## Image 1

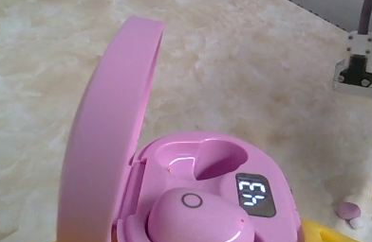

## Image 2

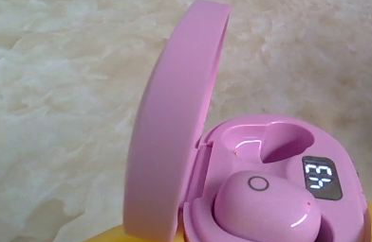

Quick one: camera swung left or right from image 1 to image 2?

Left.

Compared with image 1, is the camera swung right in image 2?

No.

